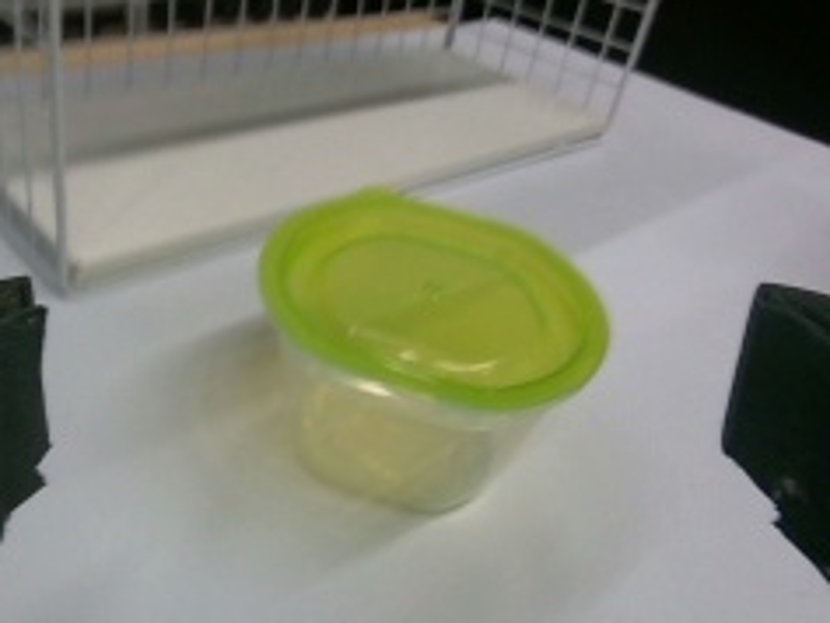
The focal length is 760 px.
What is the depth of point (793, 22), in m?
0.725
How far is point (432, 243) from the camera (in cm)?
24.6
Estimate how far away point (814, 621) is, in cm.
21.9
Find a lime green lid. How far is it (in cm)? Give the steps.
Position in the image: (432, 344)
Endpoints: (263, 251), (602, 349)
Apparent size = √((602 − 263)² + (349 − 251)²) = 353 px
Real size ≈ 9.7 cm
Depth = focal length × real size ÷ apparent size = 760 × 9.7 ÷ 353 = 20.9 cm
